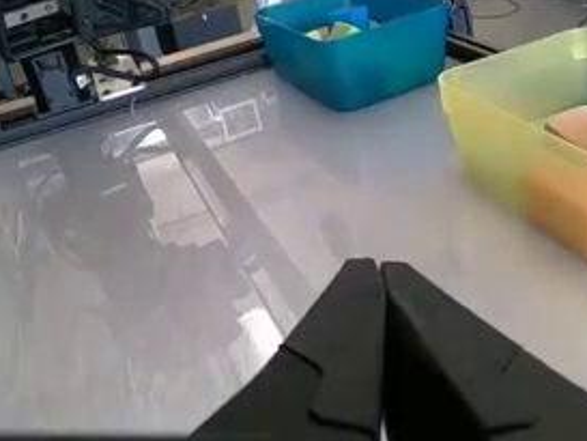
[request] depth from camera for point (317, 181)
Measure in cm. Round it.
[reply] 46 cm
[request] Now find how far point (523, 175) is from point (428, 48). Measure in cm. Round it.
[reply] 26 cm
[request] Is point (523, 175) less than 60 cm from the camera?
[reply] Yes
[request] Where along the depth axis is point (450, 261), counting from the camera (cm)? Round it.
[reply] 36 cm
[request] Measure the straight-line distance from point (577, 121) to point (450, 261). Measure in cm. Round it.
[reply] 13 cm
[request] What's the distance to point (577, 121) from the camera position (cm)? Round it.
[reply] 40 cm
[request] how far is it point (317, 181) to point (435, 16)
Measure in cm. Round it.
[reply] 23 cm
